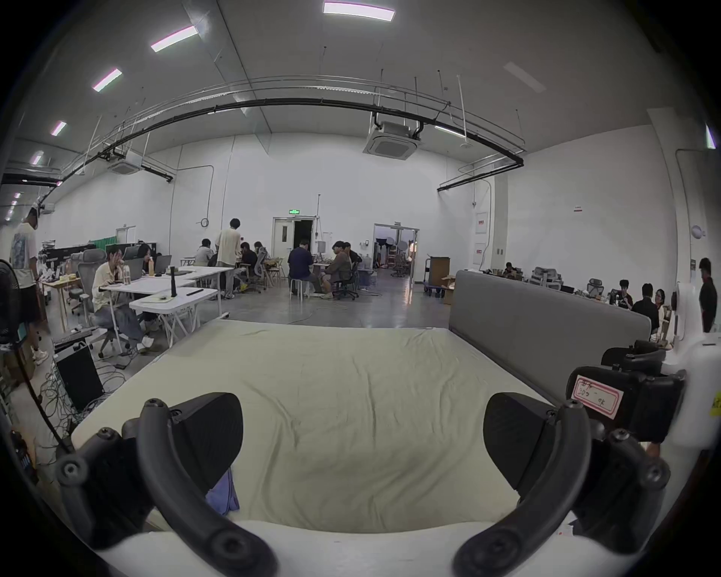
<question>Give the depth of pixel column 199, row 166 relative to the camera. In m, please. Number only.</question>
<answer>5.65</answer>
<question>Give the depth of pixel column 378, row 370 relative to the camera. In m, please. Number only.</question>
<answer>1.03</answer>
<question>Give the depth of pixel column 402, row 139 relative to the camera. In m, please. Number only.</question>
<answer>3.41</answer>
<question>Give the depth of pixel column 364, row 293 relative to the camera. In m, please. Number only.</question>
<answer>5.61</answer>
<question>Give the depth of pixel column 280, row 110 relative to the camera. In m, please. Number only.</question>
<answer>4.60</answer>
